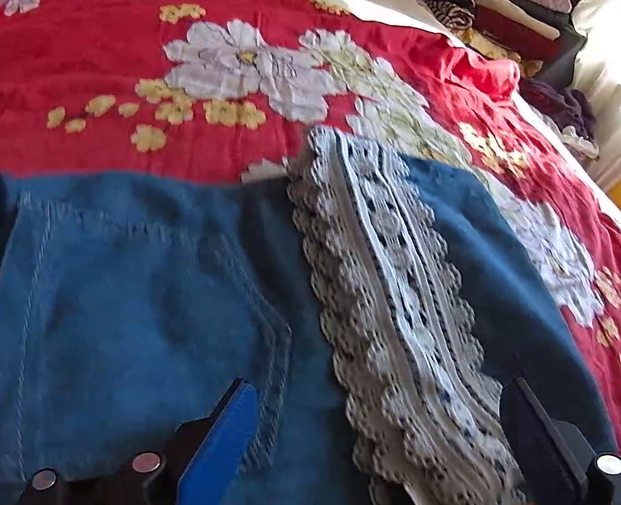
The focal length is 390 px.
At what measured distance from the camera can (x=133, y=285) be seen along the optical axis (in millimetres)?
137

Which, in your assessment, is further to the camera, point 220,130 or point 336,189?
point 220,130

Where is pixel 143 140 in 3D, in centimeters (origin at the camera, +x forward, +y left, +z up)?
(21.6, 10.3, 6.9)

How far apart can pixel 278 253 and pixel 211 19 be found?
0.282 m

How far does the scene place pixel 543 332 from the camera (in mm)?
174

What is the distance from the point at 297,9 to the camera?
0.443 meters

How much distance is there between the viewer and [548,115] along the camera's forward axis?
4.478ft

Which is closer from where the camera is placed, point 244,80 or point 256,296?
point 256,296

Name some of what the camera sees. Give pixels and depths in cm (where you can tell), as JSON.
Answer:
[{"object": "white lace hem strip", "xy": [395, 320]}, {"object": "red floral bedspread", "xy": [187, 69], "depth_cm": 27.4}]

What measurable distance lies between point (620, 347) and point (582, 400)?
166mm

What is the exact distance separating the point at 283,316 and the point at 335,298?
0.024m

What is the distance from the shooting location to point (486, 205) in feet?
0.814

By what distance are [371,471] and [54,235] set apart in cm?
14.8

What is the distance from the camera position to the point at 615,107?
4.396 feet

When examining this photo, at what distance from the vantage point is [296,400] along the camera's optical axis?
141 millimetres

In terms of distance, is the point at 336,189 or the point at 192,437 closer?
the point at 192,437

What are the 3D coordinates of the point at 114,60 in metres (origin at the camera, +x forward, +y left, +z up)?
(0.253, 0.160, 0.152)

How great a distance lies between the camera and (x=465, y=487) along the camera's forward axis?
0.112 m
